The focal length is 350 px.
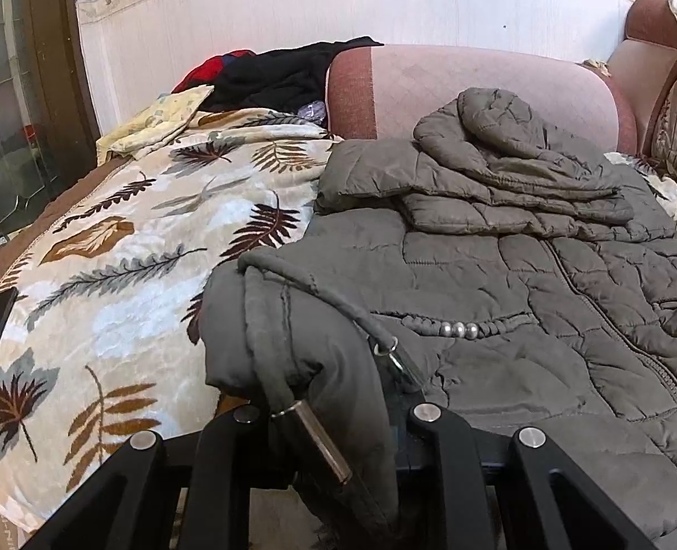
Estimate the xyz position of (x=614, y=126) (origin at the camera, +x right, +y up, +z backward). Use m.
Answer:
(0.678, 0.352, -0.581)

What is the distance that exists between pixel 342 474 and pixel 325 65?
0.844 metres

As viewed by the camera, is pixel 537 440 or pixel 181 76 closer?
pixel 537 440

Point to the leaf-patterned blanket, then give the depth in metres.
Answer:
(127, 263), 0.356 metres

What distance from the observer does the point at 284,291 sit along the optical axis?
0.112 metres

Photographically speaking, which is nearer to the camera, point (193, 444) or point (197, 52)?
point (193, 444)

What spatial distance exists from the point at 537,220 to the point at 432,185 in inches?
4.88

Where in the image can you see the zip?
(671, 383)

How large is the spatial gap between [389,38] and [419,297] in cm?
86.2

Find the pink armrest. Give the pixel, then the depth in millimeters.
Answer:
[478, 79], 606 millimeters

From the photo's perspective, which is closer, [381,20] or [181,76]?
[381,20]

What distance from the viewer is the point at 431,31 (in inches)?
29.92

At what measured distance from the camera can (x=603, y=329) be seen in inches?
8.25

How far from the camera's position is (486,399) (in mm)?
185

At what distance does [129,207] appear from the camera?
48.9 centimetres

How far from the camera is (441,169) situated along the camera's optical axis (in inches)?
13.91

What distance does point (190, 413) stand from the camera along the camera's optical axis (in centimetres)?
20.8

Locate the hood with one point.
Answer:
(501, 128)

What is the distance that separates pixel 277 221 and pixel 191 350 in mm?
199

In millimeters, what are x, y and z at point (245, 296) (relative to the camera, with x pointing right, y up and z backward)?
(-30, -7, -107)

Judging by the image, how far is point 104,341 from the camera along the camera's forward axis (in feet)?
0.848
